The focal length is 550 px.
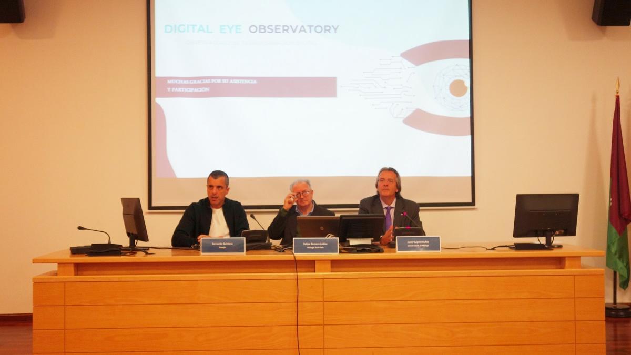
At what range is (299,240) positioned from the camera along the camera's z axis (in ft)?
9.54

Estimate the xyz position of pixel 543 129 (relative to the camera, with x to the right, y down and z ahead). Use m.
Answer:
(2.04, -0.43, 4.88)

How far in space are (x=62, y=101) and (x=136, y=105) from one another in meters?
0.63

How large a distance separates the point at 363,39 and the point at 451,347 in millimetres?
2828

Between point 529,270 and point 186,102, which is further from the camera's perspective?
point 186,102

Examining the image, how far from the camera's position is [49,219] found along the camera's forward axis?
4.66 m

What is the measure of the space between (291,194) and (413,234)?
104 centimetres

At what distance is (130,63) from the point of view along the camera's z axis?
4.68 metres

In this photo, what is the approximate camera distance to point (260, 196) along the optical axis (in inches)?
184

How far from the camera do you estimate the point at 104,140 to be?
15.3ft

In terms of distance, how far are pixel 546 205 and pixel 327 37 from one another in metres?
2.40

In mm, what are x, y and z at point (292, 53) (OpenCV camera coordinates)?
(-197, -1063, 4703)

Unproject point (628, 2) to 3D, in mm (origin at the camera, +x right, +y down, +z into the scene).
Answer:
(2683, -1496, 4684)

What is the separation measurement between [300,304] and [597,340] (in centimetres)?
158

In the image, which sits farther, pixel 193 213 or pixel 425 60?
pixel 425 60

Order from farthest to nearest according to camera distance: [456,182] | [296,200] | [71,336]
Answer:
[456,182] → [296,200] → [71,336]

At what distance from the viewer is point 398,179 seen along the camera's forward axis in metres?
4.08

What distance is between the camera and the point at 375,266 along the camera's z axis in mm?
2953

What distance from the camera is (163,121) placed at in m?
4.64

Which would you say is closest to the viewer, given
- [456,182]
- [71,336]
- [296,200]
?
[71,336]

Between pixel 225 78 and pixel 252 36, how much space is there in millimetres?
423

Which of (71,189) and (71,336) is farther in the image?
(71,189)

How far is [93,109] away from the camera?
15.3 feet
